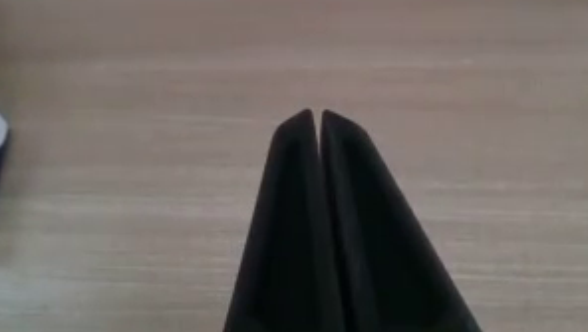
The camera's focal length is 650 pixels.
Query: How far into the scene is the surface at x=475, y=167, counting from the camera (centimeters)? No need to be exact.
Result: ~47cm.
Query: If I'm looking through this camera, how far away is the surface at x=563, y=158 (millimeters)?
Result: ~471mm.
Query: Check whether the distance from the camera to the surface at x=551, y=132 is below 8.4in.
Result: No.
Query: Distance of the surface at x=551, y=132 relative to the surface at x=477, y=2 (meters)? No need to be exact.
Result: ~0.13m.
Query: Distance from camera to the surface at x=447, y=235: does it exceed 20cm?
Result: Yes.
